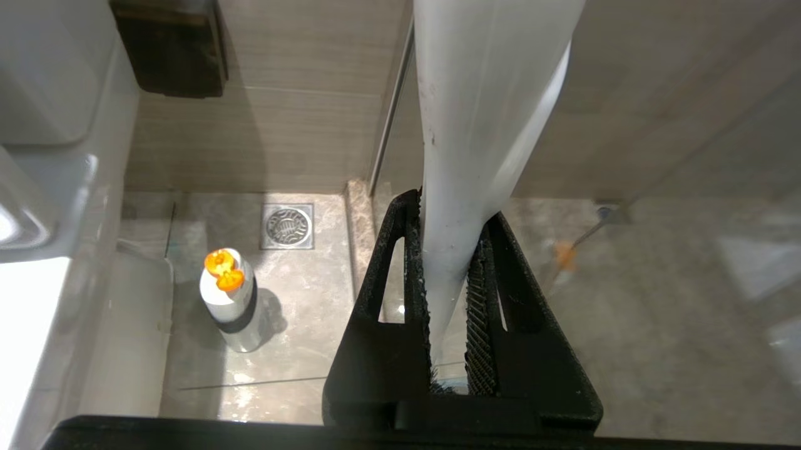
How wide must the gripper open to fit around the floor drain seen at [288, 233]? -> 9.6 centimetres
